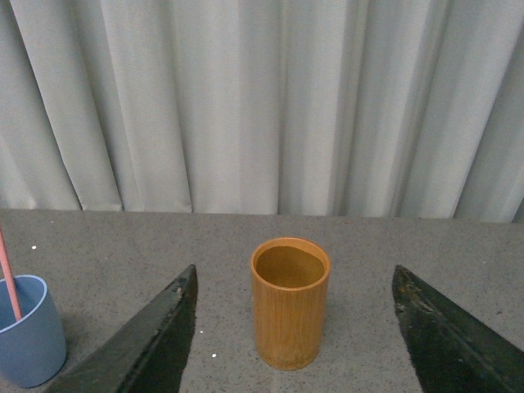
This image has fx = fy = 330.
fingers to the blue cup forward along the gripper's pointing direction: 5.2 in.
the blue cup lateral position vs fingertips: 9.4 in left.
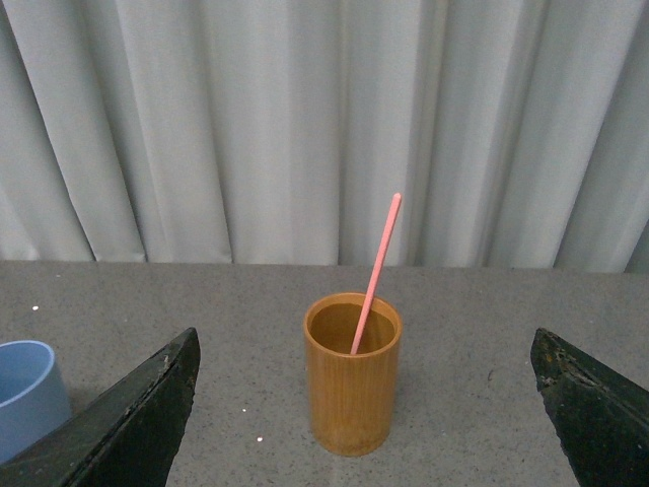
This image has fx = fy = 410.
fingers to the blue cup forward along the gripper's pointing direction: 5.3 in.
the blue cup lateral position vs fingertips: 9.3 in left.
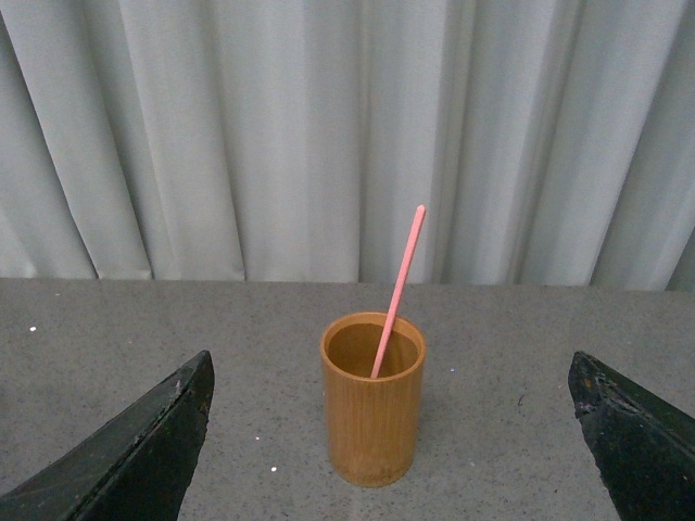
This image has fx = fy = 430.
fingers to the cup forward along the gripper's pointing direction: 5.8 in.
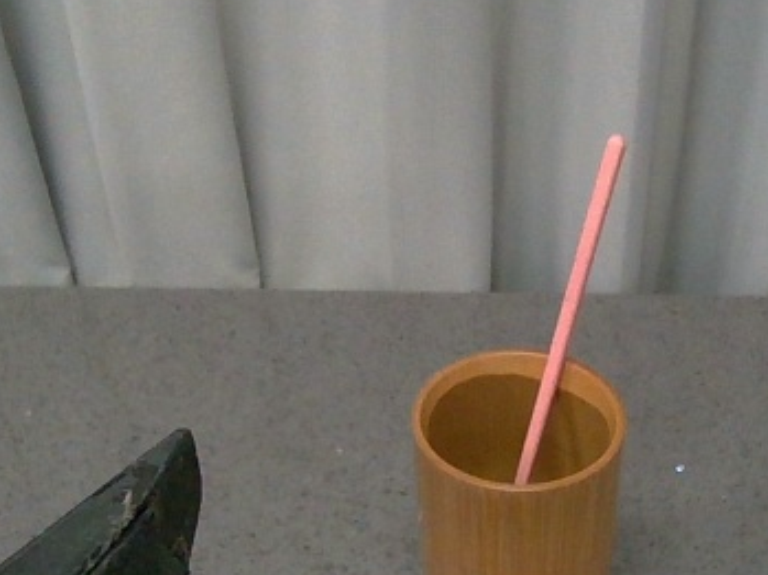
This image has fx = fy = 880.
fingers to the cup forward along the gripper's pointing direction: 5.9 in.
